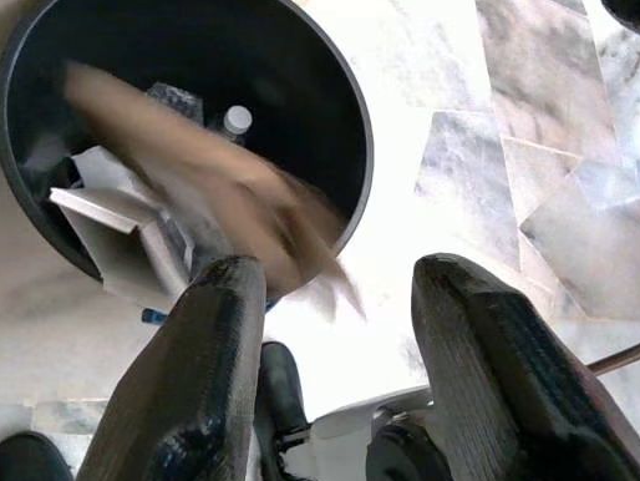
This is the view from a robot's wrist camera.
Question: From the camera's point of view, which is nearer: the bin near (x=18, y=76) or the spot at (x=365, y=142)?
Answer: bin near (x=18, y=76)

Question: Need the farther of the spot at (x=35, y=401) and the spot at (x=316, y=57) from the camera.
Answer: spot at (x=35, y=401)

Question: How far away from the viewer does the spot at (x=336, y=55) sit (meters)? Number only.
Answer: 0.453

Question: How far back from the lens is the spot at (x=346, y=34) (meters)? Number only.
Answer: 0.827

